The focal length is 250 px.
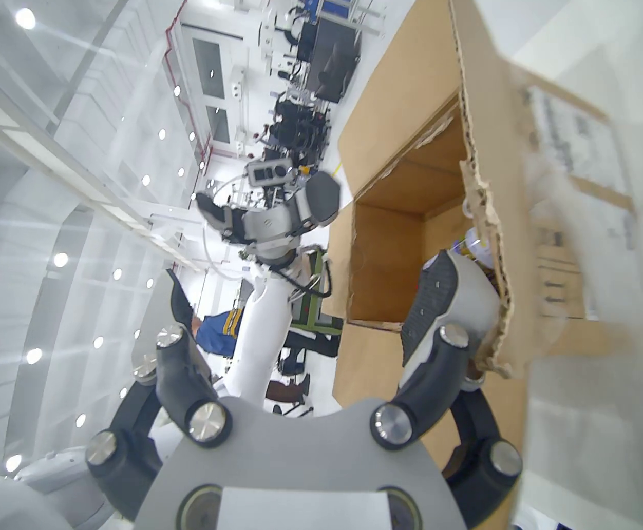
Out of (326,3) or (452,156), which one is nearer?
(452,156)

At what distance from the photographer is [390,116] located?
30.9 cm

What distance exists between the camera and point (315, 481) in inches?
2.00

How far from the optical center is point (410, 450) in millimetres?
55

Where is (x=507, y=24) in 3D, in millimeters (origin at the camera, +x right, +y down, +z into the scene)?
(922, -1175, 1044)

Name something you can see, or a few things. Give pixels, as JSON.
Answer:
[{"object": "white paper label", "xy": [570, 141]}]

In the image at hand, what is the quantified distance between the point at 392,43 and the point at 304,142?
4469mm

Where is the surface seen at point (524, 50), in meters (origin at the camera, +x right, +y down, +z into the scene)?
(0.297, -0.310, 0.314)

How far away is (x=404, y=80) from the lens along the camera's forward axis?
269 mm

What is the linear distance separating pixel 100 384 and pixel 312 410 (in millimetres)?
4709

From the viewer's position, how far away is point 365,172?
39.5cm

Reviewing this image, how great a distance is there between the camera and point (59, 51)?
251.1cm

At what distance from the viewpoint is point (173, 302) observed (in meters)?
0.094

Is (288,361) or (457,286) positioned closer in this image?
(457,286)

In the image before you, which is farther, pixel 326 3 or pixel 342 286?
pixel 326 3

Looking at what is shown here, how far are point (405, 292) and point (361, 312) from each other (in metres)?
0.103

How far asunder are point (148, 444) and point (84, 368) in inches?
245.80

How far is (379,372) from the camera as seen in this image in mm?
296
